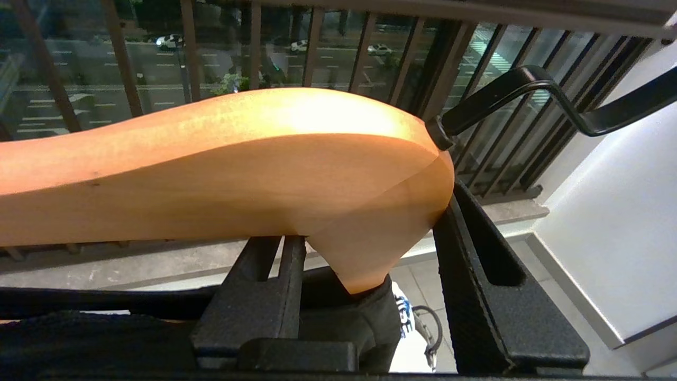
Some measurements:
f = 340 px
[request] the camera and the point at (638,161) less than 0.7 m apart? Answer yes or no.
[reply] No
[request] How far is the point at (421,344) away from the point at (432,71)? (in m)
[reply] 0.781 m
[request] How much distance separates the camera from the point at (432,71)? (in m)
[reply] 0.974 m
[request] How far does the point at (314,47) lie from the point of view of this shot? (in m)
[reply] 0.806 m
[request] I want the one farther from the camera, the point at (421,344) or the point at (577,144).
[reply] The point at (577,144)
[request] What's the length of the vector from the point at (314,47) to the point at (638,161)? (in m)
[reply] 1.321 m
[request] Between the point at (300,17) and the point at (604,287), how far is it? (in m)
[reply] 1.656 m
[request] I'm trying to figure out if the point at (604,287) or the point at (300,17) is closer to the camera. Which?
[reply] The point at (300,17)
